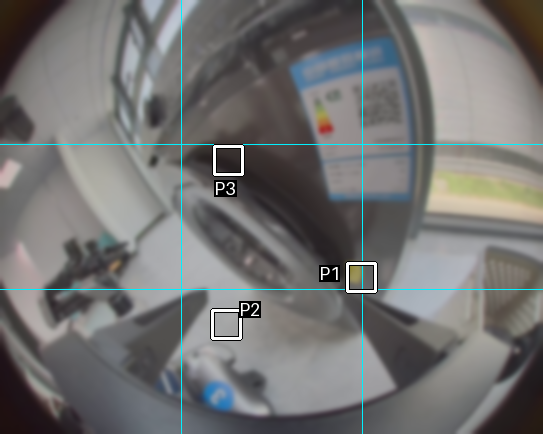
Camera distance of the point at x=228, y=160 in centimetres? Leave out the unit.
16
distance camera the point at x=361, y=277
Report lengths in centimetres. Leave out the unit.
18
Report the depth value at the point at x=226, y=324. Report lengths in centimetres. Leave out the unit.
65
